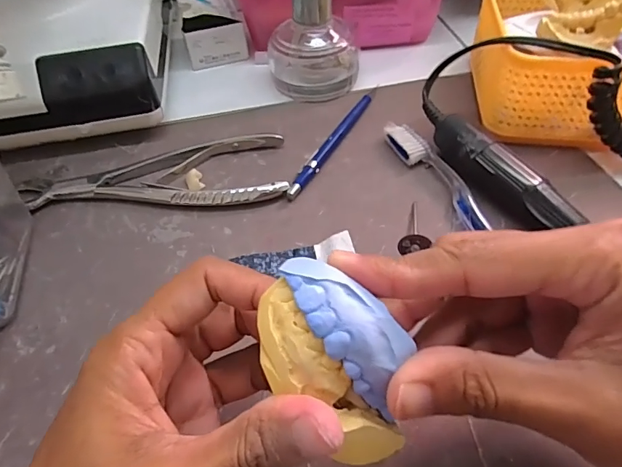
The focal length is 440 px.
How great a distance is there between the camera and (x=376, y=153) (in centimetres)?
31.4

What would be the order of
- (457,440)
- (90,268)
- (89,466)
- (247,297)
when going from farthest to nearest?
(90,268)
(457,440)
(247,297)
(89,466)

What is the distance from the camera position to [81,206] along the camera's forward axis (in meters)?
0.294

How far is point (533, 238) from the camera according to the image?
0.132 m

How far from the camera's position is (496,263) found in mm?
131

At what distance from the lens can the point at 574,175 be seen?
0.941ft

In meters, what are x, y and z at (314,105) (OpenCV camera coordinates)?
(0.003, -0.104, 0.356)

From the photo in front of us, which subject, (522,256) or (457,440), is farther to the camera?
(457,440)

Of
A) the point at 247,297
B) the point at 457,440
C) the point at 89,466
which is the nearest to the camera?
the point at 89,466

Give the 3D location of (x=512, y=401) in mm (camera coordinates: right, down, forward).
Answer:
(57, 48, 127)

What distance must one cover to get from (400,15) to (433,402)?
1.161 feet

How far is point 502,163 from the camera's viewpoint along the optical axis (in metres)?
0.265

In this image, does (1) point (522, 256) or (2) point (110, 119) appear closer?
(1) point (522, 256)

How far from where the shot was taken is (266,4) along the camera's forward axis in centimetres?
39.4

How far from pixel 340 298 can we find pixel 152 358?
68mm

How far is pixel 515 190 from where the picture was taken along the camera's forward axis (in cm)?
25.7

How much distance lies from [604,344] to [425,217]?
151mm

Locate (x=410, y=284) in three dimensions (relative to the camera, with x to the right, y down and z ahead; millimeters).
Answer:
(31, 16, 137)

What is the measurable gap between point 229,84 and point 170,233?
17.5 centimetres

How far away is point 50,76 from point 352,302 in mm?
281

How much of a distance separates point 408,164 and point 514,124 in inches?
3.00

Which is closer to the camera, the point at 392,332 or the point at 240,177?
the point at 392,332

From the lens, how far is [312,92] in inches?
14.40
